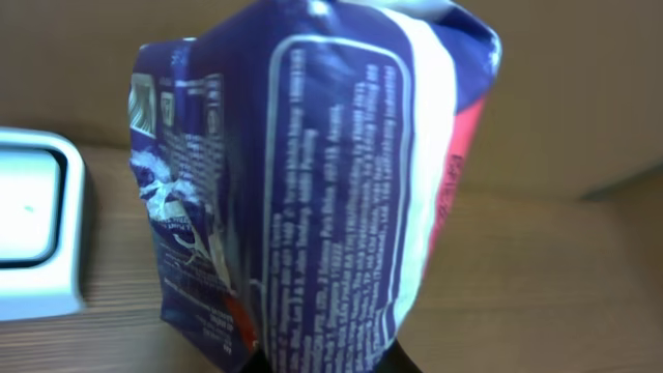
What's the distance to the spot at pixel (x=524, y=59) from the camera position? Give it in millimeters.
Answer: About 303 mm.
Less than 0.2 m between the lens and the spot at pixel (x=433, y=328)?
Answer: No.
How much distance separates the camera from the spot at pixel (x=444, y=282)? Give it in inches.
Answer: About 16.1 in.
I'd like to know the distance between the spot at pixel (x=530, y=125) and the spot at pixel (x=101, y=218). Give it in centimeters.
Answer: About 46.7 cm.
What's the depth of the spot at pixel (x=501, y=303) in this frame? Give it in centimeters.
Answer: About 42.6 cm.
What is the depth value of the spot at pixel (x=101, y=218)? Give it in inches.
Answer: About 12.2 in.
